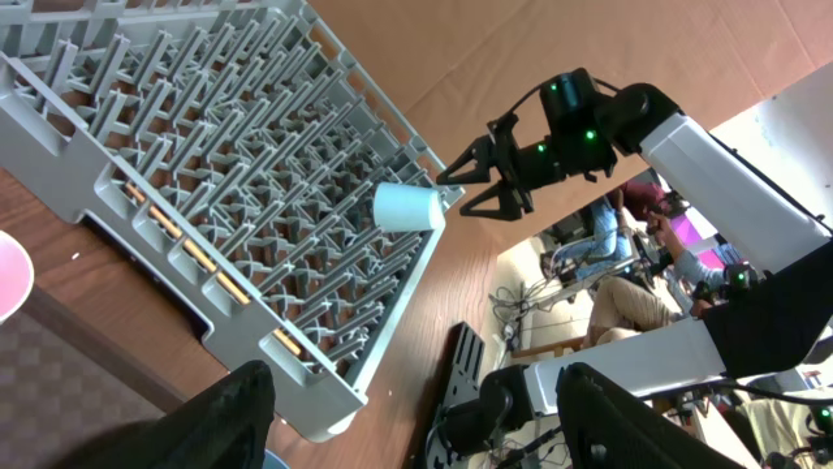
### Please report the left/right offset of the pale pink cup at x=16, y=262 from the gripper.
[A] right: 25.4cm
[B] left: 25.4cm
B

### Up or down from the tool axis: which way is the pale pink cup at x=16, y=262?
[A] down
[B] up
A

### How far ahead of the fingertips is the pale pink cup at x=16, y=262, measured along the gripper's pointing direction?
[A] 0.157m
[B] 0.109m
A

